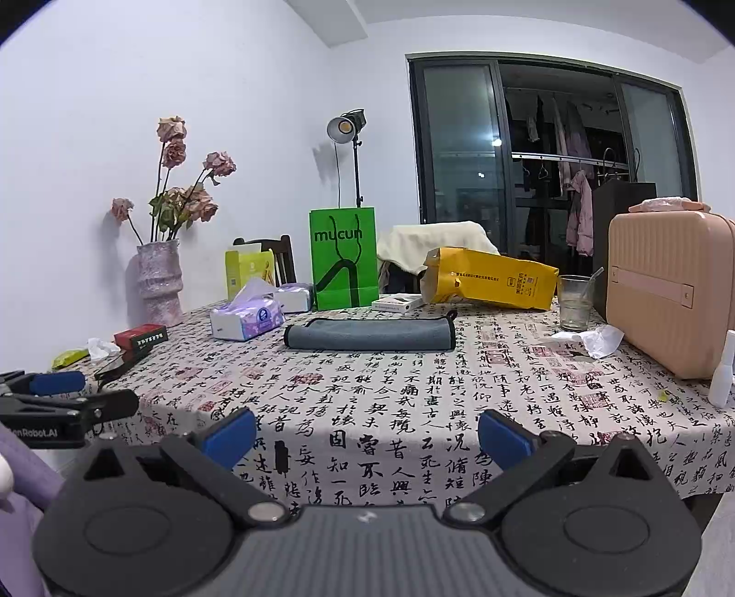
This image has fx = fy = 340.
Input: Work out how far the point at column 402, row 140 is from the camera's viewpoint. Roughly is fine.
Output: Roughly 84 inches.
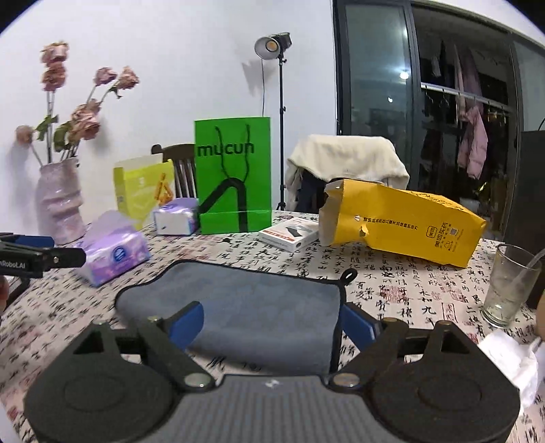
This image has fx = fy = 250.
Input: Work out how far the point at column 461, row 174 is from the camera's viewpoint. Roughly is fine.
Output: Roughly 100 inches.
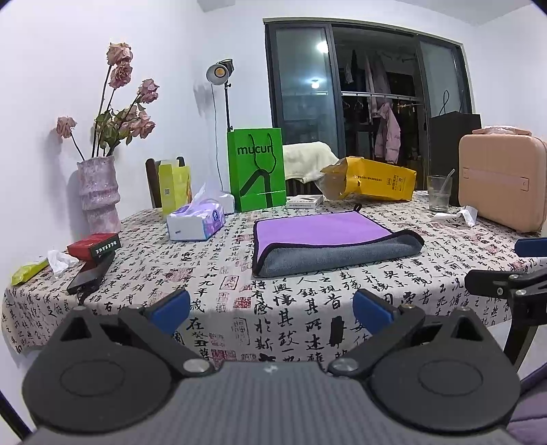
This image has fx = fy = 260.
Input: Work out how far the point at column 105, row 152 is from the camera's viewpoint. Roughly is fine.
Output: Roughly 26 inches.
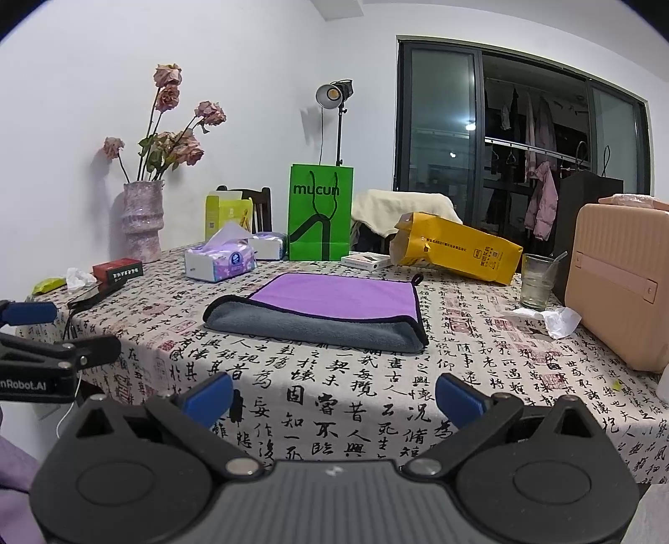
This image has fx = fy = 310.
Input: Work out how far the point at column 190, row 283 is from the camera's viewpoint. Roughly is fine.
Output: Roughly 24 inches.
